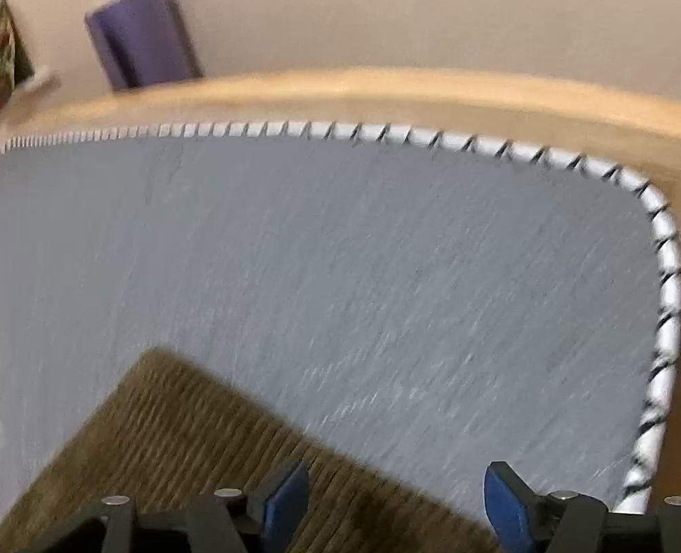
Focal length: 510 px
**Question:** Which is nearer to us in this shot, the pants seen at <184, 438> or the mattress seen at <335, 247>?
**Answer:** the pants

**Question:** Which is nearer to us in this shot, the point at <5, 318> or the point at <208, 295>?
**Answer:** the point at <208, 295>

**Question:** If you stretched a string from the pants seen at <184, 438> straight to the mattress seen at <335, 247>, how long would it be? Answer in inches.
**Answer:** approx. 7.2 inches

